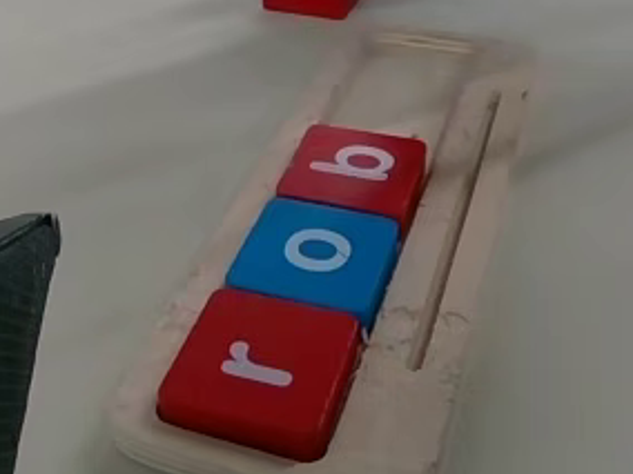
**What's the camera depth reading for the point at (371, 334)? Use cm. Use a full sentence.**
The depth of the point at (371, 334) is 17.7 cm.

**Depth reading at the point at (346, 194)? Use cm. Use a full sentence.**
Measured from the camera, the point at (346, 194) is 20.5 cm away.

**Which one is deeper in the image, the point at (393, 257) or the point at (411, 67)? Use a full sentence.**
Comparing how far the point at (411, 67) and the point at (393, 257) are from the camera, the farther is the point at (411, 67).

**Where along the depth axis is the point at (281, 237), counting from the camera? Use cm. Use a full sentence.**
The camera sees the point at (281, 237) at a depth of 19.2 cm.

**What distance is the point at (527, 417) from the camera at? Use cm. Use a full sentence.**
The camera is separated from the point at (527, 417) by 17.8 cm.

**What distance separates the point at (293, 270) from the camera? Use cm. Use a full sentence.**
The point at (293, 270) is at a depth of 18.3 cm.

